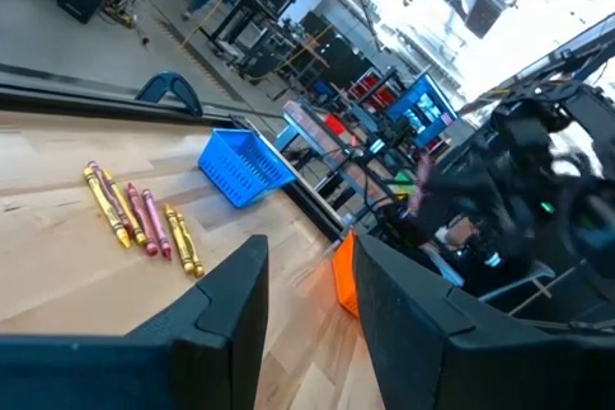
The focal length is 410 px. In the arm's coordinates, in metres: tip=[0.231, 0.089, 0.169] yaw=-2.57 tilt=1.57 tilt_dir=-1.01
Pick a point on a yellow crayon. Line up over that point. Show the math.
Yellow crayon: pixel (90, 175)
Spot straight below the gripper: below the image
Offset right in the image ≈ -0.094 m
Offset up in the image ≈ 0.262 m
Image right, in the arm's axes = (cos(yaw), sin(yaw)) = (cos(-2.57), sin(-2.57)) = (-0.841, -0.541)
Image up, in the arm's axes = (-sin(yaw), cos(yaw)) = (0.541, -0.841)
Move = offset right × image right + offset up × image up = -0.094 × (-0.841, -0.541) + 0.262 × (0.541, -0.841) = (0.221, -0.169) m
Target = tip + move = (0.231, 0.089) + (0.221, -0.169) = (0.452, -0.080) m
Length of the move = √(0.221² + (-0.169)²) = 0.278 m
Lined up before the move (within 0.02 m)? 0.278 ≥ 0.02, so no
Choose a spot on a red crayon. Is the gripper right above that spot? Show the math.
Red crayon: pixel (139, 208)
Spot straight below the gripper: below the image
Offset right in the image ≈ -0.041 m
Offset up in the image ≈ 0.267 m
Image right, in the arm's axes = (cos(yaw), sin(yaw)) = (cos(-2.57), sin(-2.57)) = (-0.841, -0.541)
Image up, in the arm's axes = (-sin(yaw), cos(yaw)) = (0.541, -0.841)
Move = offset right × image right + offset up × image up = -0.041 × (-0.841, -0.541) + 0.267 × (0.541, -0.841) = (0.179, -0.202) m
Target = tip + move = (0.231, 0.089) + (0.179, -0.202) = (0.410, -0.113) m
Length of the move = √(0.179² + (-0.202)²) = 0.270 m
Lined up (within 0.02 m)? 0.270 ≥ 0.02, so no
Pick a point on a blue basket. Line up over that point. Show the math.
Blue basket: pixel (240, 164)
Spot straight below the gripper: below the image
Offset right in the image ≈ 0.025 m
Offset up in the image ≈ 0.426 m
Image right, in the arm's axes = (cos(yaw), sin(yaw)) = (cos(-2.57), sin(-2.57)) = (-0.841, -0.541)
Image up, in the arm's axes = (-sin(yaw), cos(yaw)) = (0.541, -0.841)
Move = offset right × image right + offset up × image up = 0.025 × (-0.841, -0.541) + 0.426 × (0.541, -0.841) = (0.209, -0.372) m
Target = tip + move = (0.231, 0.089) + (0.209, -0.372) = (0.440, -0.283) m
Length of the move = √(0.209² + (-0.372)²) = 0.427 m
Lined up before the move (within 0.02 m)? 0.427 ≥ 0.02, so no
